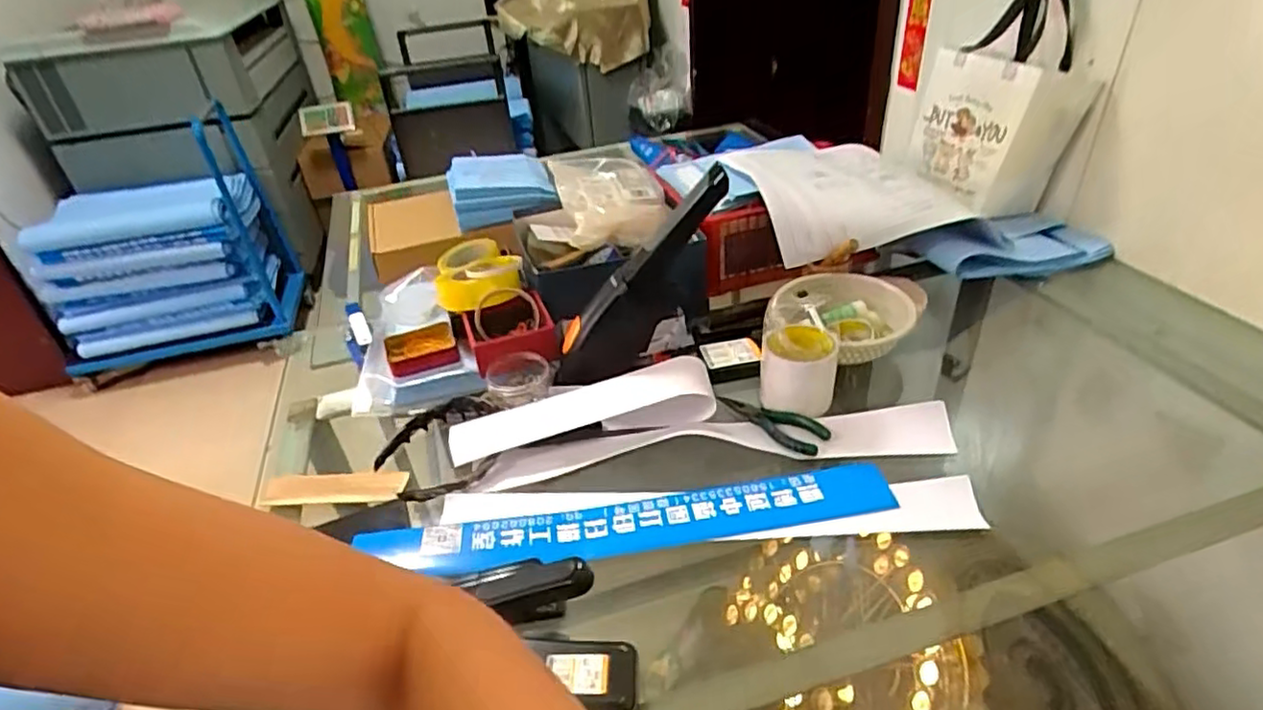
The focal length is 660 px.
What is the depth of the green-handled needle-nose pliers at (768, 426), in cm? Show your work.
Opposite edges: (717, 396), (831, 437)
True size across the view ≈ 15.5 cm
Size in pixels = sqrt((831 - 717)^2 + (437 - 396)^2) = 121 px
Depth = focal length * true size / size in pixels = 660 * 15.5 / 121 = 84.5 cm
